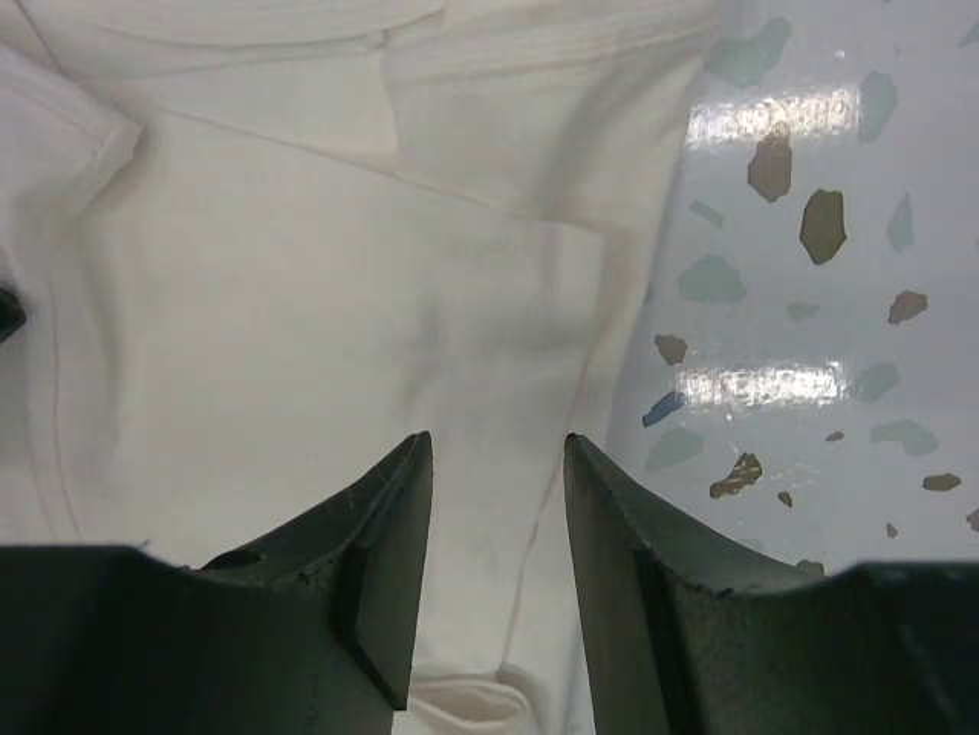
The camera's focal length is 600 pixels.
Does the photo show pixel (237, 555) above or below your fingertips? In the photo, pixel (237, 555) is below the fingertips.
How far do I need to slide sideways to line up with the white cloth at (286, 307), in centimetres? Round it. It's 7cm to the left.
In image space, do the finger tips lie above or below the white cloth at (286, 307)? In the image, the finger tips are below the white cloth at (286, 307).
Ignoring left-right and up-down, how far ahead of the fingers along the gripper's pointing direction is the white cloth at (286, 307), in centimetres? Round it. 7cm forward.
